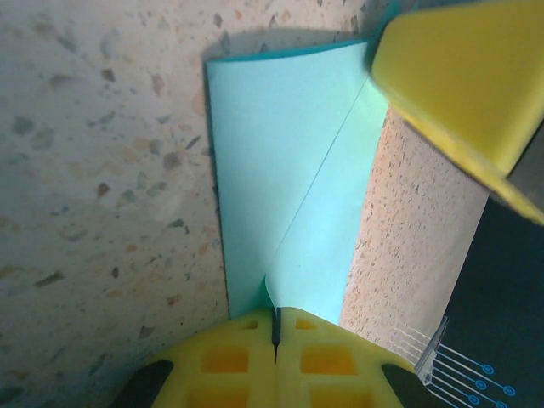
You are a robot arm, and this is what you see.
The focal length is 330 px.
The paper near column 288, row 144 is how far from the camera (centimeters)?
About 7.5 cm.
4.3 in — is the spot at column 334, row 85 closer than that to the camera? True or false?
True.
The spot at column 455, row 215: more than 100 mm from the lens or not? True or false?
True.
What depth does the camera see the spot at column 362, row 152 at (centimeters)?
Its depth is about 10.5 cm.
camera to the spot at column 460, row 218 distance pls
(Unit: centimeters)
Maybe 33.0 cm.
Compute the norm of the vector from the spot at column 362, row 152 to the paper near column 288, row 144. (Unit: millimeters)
I'd say 39 mm.
